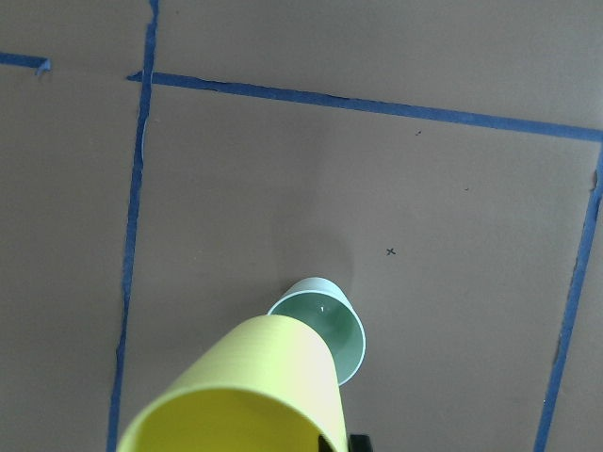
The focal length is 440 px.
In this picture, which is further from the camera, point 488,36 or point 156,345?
point 156,345

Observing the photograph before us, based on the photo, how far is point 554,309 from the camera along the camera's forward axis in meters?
0.387

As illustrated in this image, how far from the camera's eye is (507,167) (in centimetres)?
37.5

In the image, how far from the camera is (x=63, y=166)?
39.6cm

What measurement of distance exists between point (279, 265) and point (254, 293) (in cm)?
3.5

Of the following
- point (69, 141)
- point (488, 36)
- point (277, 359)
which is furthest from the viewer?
point (69, 141)

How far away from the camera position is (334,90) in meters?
0.376

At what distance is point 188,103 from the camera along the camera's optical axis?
0.383m

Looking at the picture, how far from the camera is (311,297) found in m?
0.391

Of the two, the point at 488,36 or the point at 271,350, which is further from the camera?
the point at 488,36

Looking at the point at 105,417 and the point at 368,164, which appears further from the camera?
the point at 105,417

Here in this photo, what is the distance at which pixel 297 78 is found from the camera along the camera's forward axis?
1.234 feet

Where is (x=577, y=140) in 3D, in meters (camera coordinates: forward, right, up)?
(0.370, 0.234, 0.071)

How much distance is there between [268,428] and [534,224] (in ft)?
1.001

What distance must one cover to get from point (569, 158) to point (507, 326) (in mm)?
156

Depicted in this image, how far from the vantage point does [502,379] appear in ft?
1.303

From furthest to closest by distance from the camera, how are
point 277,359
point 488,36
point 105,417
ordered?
point 105,417 > point 488,36 > point 277,359

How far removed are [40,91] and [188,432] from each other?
0.356 meters

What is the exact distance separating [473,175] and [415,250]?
0.082 meters

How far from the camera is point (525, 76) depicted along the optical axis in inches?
14.41

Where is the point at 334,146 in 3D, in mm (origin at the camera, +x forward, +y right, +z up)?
(381, 27, 68)

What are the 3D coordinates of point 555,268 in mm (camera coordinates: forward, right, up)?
(383, 222, -39)
